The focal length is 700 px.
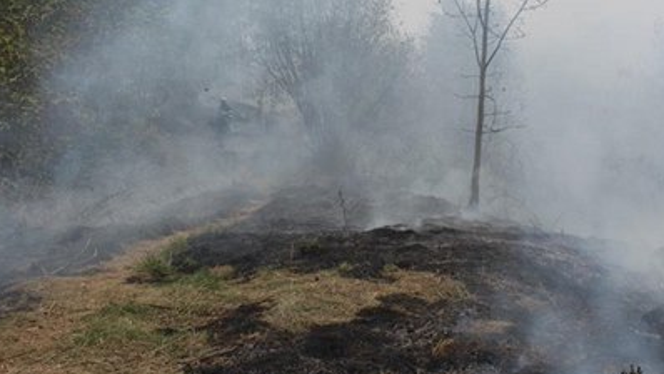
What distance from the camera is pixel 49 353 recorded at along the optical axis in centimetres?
579

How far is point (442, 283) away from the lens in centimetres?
681

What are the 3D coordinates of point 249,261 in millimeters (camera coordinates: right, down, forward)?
(-899, 818, 7868)

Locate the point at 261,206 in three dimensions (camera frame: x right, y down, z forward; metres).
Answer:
(-1.23, 0.34, 12.51)

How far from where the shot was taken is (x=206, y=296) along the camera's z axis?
690 centimetres

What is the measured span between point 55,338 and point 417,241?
161 inches

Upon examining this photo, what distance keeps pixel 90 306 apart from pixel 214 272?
1.28m

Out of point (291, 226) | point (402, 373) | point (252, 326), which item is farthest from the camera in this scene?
point (291, 226)

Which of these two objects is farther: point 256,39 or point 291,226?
point 256,39

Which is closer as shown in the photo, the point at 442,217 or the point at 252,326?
the point at 252,326

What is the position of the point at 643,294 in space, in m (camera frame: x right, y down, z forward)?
(3.07, 1.06, 6.73)

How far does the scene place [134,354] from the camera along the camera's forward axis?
5.72 meters

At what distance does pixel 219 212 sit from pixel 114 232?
2328 mm

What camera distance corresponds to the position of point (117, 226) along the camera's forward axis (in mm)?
10321

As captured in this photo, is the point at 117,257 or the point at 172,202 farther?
the point at 172,202

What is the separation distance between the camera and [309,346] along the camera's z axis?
18.0 feet

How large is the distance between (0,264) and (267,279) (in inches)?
133

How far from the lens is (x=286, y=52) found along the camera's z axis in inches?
595

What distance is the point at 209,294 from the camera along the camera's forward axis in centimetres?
694

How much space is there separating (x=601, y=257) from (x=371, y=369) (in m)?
4.05

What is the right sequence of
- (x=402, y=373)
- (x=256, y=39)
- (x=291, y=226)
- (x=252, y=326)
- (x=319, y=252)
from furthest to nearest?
(x=256, y=39), (x=291, y=226), (x=319, y=252), (x=252, y=326), (x=402, y=373)

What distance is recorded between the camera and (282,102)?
1890cm

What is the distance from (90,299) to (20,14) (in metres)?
6.37
